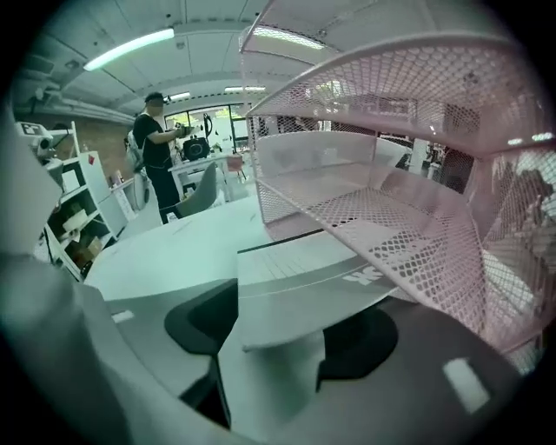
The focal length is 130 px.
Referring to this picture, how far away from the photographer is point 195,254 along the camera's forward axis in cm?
17.1

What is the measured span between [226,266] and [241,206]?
0.153 meters

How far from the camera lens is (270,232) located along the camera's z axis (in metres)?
0.202

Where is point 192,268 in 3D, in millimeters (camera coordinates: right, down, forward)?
(-115, 68, 150)

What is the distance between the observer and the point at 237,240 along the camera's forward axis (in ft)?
0.629

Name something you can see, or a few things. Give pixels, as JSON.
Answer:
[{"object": "notebook", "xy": [303, 278]}, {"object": "mesh shelves", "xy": [391, 217]}]

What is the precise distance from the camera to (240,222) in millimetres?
229

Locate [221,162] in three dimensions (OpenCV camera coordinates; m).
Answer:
(-0.575, -0.560, 1.190)

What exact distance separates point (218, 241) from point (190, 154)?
1410 mm

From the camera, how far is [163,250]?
0.579 ft

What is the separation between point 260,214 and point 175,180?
1.275m

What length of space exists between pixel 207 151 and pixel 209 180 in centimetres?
76.9

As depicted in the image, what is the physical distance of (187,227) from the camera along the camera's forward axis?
227 mm

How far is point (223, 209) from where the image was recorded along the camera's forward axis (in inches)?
10.84

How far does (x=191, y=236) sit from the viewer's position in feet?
0.667
